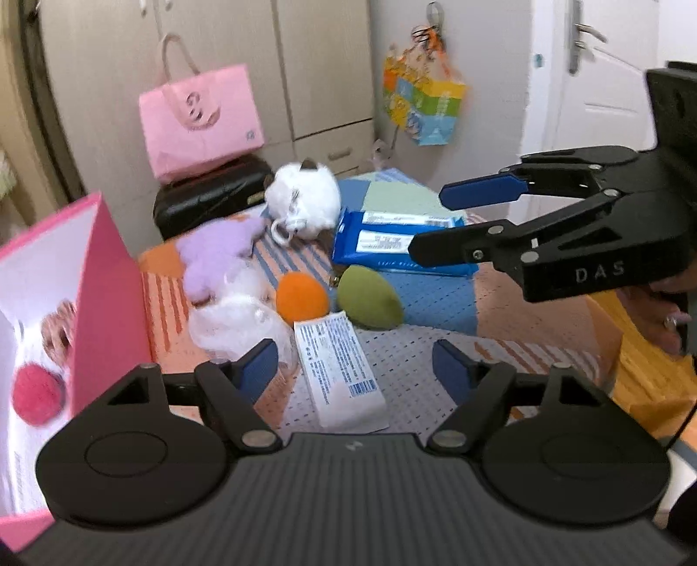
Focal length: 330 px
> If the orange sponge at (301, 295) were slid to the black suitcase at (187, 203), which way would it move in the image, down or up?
up
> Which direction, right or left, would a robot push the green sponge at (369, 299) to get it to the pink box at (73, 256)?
left
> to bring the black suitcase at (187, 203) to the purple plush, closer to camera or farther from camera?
closer
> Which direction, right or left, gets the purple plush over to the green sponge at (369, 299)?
right
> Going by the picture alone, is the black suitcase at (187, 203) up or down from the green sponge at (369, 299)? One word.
up
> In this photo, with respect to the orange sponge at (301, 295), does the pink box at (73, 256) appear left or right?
left
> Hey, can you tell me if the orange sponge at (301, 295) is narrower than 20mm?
nope
